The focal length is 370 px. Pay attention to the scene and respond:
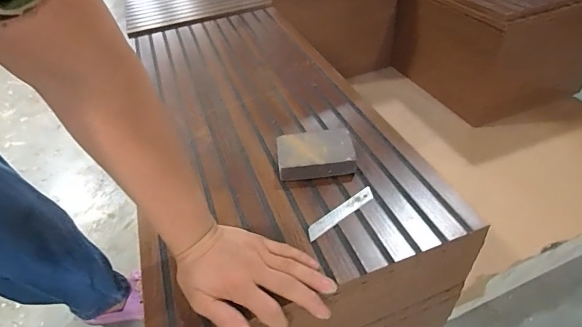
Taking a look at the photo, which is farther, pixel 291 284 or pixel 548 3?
pixel 548 3

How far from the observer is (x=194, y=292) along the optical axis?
1.141 feet

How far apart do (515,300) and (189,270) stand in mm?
736

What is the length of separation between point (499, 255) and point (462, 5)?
58.8cm

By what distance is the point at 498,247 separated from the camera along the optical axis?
0.706 metres

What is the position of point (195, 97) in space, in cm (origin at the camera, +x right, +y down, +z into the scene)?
(-16.6, -11.4, 64.3)

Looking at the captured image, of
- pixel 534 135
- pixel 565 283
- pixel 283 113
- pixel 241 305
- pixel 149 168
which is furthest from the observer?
pixel 534 135

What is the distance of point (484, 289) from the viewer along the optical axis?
0.697m

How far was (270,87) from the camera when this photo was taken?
662mm

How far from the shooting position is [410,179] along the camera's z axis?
1.508ft

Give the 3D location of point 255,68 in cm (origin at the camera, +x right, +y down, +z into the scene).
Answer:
(-6.9, -18.7, 72.7)

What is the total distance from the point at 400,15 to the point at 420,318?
82.3 centimetres

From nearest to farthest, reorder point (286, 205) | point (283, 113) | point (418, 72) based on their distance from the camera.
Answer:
point (286, 205) → point (283, 113) → point (418, 72)

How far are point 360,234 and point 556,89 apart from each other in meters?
0.861

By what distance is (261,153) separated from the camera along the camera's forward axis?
52.1 centimetres

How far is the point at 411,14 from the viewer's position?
40.00 inches

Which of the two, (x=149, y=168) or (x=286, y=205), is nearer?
(x=149, y=168)

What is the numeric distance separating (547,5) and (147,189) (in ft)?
3.027

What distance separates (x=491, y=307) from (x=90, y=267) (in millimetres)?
783

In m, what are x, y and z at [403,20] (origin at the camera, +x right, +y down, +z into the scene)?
(0.318, -0.403, 1.041)

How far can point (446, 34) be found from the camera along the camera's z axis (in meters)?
0.983

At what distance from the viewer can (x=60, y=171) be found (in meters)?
1.226

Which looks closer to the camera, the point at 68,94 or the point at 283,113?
the point at 68,94
